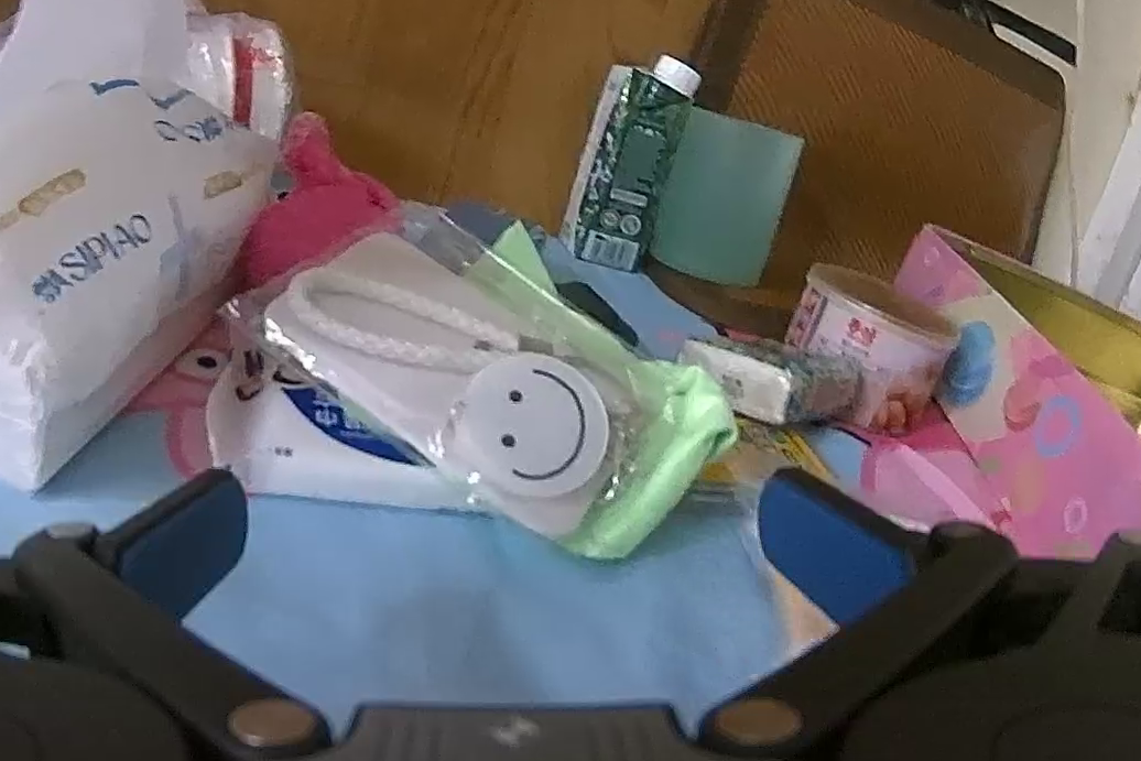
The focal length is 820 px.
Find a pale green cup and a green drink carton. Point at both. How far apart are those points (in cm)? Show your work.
Pale green cup: pixel (725, 199), depth ≈ 48.3 cm
Green drink carton: pixel (630, 162), depth ≈ 48.0 cm
Gap in the image plane ≈ 6.2 cm
Depth gap = 48.3 - 48.0 = 0.3 cm
Distance = √(gap in the image plane² + depth gap²) = √(6.2² + 0.3²) = 6.2 cm
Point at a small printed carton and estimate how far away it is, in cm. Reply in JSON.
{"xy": [769, 376], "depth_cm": 29.9}
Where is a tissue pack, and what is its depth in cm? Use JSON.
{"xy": [30, 278], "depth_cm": 16.7}
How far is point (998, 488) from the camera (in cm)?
32.4
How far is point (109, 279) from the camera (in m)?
0.189
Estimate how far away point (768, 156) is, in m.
0.474
